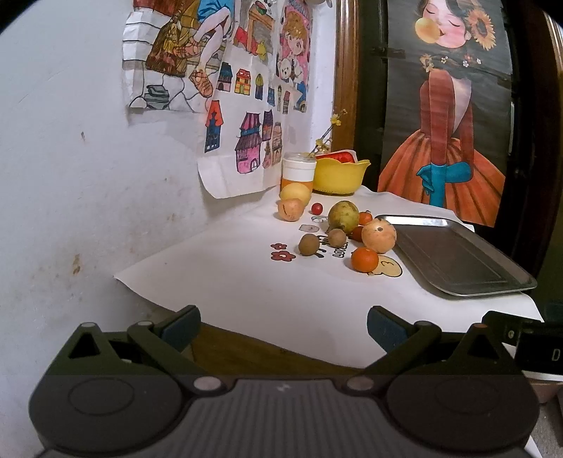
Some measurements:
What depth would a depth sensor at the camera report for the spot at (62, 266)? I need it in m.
0.179
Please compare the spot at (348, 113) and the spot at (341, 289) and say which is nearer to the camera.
spot at (341, 289)
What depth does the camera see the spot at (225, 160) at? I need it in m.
0.404
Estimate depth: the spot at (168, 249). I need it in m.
0.310
